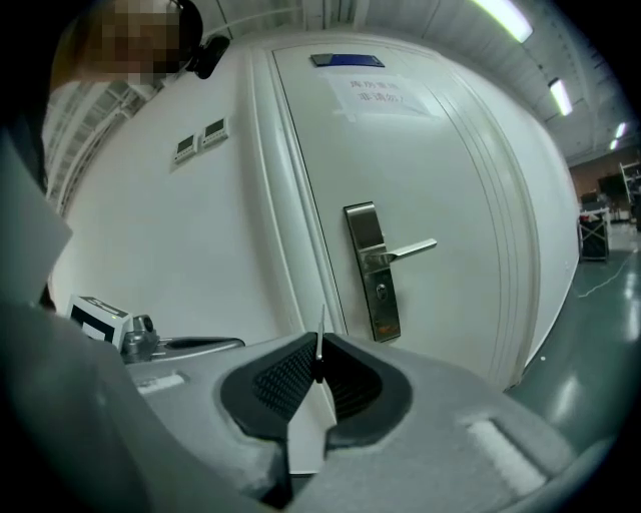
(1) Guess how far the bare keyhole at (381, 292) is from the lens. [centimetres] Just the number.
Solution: 31.3
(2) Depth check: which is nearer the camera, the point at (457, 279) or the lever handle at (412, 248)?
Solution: lever handle at (412, 248)
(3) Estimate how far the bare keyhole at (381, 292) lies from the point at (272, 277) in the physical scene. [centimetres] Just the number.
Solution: 23.5
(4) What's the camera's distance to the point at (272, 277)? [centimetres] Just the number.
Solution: 31.2
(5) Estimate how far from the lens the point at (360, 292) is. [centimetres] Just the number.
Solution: 32.3
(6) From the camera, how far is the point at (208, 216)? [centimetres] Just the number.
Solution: 30.8
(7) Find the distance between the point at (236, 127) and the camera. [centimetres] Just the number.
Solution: 30.8
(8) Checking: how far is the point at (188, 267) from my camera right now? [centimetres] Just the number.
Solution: 30.6
